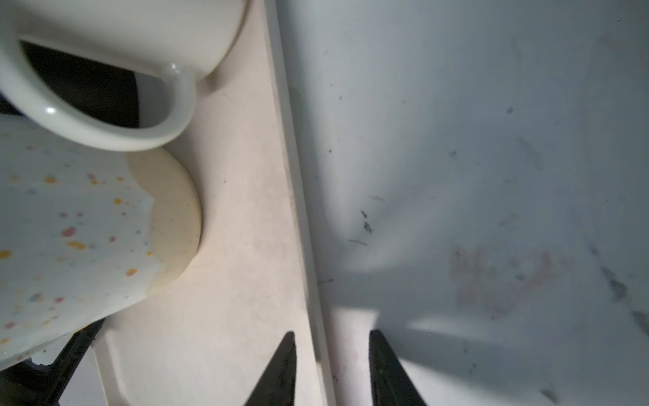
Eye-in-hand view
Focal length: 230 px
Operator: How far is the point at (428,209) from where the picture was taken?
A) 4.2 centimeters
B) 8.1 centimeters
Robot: B
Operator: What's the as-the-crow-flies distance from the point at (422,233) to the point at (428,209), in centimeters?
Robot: 0.9 centimeters
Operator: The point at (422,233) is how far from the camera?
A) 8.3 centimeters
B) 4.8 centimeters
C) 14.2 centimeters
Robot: A
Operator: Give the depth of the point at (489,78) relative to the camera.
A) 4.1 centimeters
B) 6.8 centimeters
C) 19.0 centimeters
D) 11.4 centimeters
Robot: B
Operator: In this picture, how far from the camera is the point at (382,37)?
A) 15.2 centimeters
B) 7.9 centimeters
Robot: B
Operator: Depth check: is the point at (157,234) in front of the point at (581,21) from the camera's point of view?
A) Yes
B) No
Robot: B
